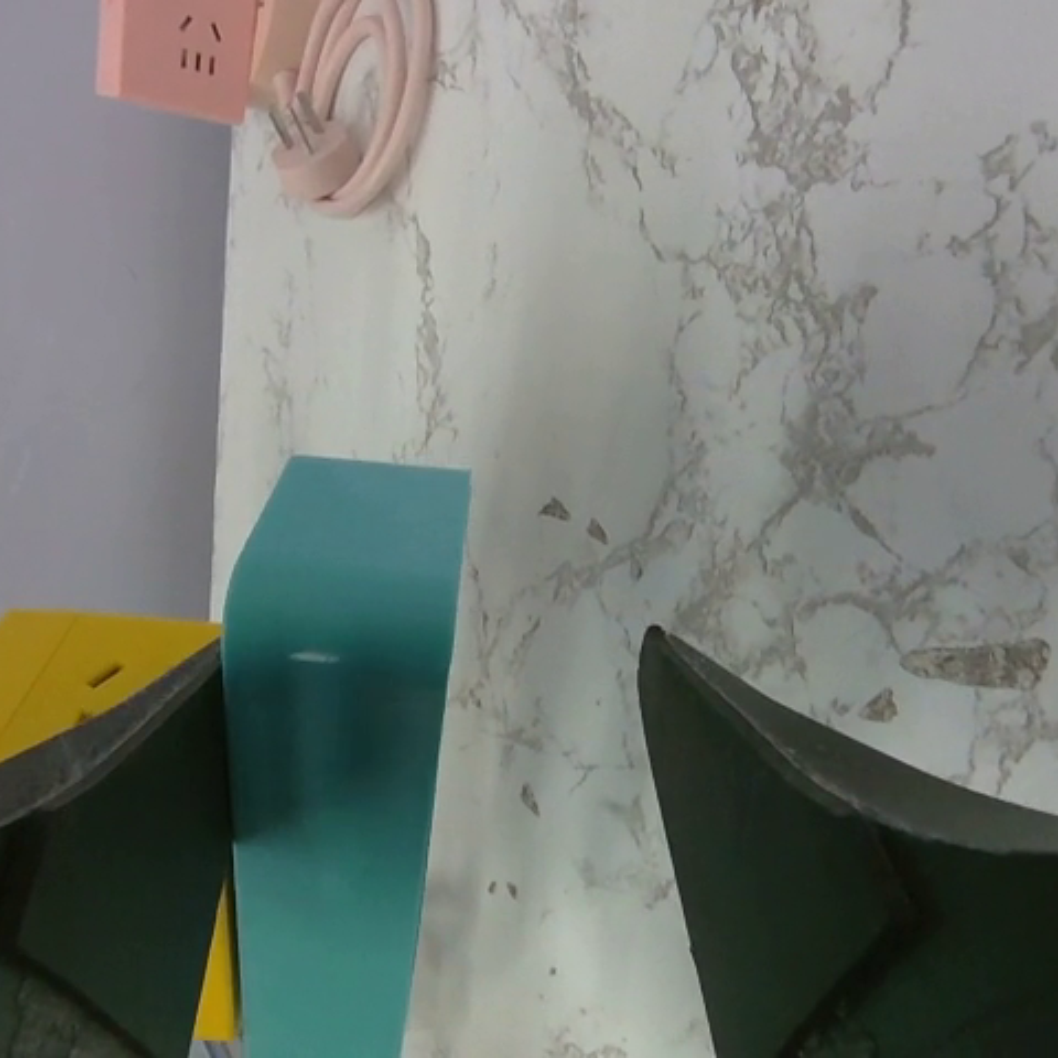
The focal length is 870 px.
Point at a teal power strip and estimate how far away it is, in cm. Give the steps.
Location: (342, 594)
Opposite edges: (230, 749), (434, 773)
Size in the image = sqrt((434 - 230)^2 + (773 - 749)^2) = 205 px
Actual size: about 2.9 cm
Depth = focal length * actual size / size in the image = 870 * 2.9 / 205 = 12.3 cm
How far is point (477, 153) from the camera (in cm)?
29.4
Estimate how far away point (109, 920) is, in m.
0.09
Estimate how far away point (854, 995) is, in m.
0.07
